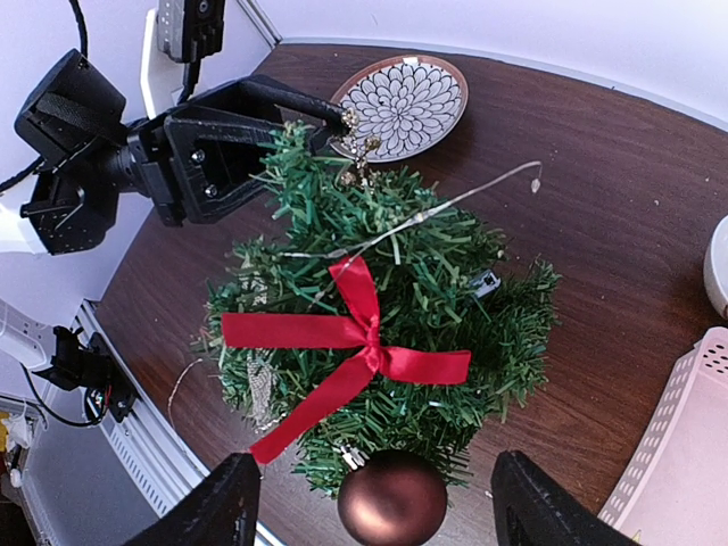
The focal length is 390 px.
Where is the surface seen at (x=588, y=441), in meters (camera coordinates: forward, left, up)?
(0.295, -0.204, -0.160)

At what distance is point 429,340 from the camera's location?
0.153 m

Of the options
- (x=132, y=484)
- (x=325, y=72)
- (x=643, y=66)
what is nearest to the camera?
(x=643, y=66)

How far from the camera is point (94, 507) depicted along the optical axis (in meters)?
0.463

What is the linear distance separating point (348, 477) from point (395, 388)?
0.045 meters

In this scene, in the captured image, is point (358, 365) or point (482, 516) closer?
point (358, 365)

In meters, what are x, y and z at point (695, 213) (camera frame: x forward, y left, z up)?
(0.324, -0.367, 0.064)

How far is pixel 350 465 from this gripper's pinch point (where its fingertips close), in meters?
0.068

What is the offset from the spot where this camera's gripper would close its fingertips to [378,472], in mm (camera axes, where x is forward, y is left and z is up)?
(53, -2, -29)

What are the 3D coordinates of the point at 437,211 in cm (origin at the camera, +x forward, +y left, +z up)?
(14.7, -2.6, 2.3)

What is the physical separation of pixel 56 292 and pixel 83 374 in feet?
0.837

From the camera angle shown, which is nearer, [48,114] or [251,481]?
[251,481]

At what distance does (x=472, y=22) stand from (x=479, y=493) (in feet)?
2.046

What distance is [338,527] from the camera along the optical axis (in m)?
0.345

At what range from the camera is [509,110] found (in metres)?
0.462

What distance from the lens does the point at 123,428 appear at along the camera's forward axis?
499 mm

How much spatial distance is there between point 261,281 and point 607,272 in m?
0.352

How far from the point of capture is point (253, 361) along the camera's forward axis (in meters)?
0.145

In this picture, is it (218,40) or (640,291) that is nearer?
(218,40)

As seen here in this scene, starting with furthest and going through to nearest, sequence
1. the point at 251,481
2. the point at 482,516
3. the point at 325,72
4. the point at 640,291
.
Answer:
the point at 325,72
the point at 640,291
the point at 482,516
the point at 251,481

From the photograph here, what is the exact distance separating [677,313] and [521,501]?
361 millimetres

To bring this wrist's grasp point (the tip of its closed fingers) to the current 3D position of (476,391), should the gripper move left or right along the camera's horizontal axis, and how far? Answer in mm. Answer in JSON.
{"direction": "right", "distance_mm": 44}

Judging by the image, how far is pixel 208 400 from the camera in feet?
1.510

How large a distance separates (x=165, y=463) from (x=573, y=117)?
0.727 meters

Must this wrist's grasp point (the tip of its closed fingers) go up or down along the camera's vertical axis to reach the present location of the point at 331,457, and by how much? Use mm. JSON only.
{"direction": "down", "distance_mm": 29}

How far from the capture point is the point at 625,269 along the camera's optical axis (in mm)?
339

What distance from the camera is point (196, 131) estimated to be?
171 millimetres
